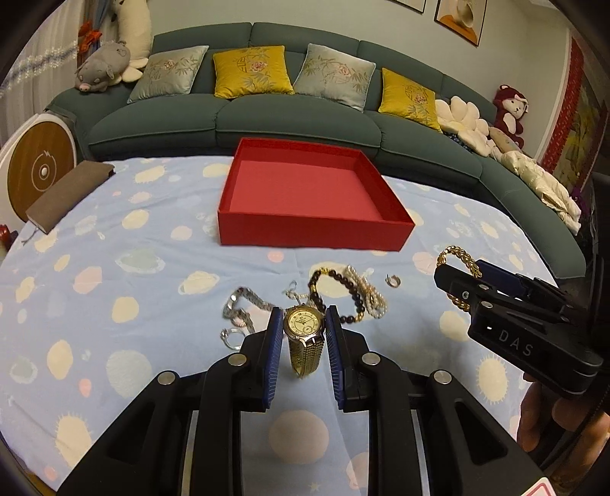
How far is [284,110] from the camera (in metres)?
0.850

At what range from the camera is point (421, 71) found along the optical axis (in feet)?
3.770

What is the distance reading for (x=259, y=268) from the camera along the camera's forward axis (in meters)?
0.257

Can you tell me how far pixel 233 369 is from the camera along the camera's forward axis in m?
0.069

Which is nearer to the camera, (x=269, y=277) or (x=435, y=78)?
(x=269, y=277)

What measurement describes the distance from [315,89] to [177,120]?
74.7 cm

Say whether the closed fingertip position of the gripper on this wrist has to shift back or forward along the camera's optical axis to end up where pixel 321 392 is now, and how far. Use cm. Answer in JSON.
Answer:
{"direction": "forward", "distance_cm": 4.4}

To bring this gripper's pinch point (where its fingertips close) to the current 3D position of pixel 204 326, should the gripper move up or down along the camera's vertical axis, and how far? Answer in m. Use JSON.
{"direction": "down", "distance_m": 0.030}

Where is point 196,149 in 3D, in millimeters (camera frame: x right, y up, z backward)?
(-474, 461, -867)

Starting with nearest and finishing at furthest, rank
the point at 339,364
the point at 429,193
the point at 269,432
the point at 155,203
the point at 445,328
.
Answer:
the point at 339,364
the point at 269,432
the point at 445,328
the point at 155,203
the point at 429,193

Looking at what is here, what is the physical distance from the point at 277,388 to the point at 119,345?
154 mm

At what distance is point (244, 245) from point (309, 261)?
7.8 centimetres

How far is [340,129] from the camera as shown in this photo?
0.873 metres

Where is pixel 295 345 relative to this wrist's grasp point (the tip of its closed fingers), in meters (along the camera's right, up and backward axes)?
(-0.005, -0.011, 0.013)

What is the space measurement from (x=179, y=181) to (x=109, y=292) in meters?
0.232

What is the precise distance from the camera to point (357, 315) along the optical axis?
0.234 metres

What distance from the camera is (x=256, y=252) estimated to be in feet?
0.892

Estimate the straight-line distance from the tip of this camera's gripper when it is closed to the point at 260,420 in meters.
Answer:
0.102

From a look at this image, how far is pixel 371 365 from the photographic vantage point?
0.071 metres

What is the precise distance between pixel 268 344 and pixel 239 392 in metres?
0.026

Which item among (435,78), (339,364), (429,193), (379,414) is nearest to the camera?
(379,414)

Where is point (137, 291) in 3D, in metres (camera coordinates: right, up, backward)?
(-0.180, -0.037, -0.202)

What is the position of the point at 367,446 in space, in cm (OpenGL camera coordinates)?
(5.0, -15.6, -14.3)

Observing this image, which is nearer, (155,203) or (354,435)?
(354,435)

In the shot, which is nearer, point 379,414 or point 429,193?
point 379,414

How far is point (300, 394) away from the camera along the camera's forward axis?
17.1 centimetres

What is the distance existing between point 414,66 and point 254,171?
5.373ft
